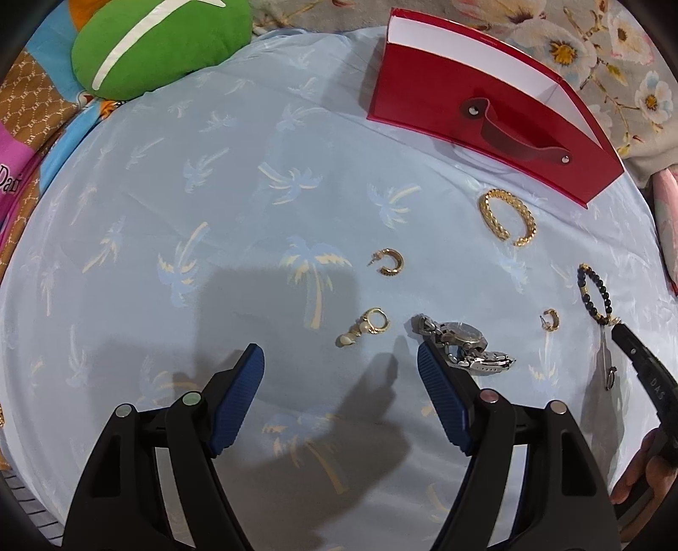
> Which one is more in the foreground, the point at [220, 234] or the point at [284, 103]?
the point at [220, 234]
> Which one is more in the foreground, the point at [280, 450] or the point at [279, 268]?
the point at [280, 450]
> Which one is more in the foreground, the point at [439, 280] or the point at [479, 204]?
the point at [439, 280]
> Give an estimate of the distance between the point at [462, 93] and the point at [479, 204]. A rough figure will do.
11 centimetres
> How much is the distance from the point at [220, 234] to the point at [284, 103]? A rough figure will do.
18 centimetres
> How far back from the lens is the point at [462, 93]? A rough figure will do.
18 centimetres
> Determine the distance from the point at [279, 268] to the point at [439, 280]. A rough figure will do.
10 centimetres
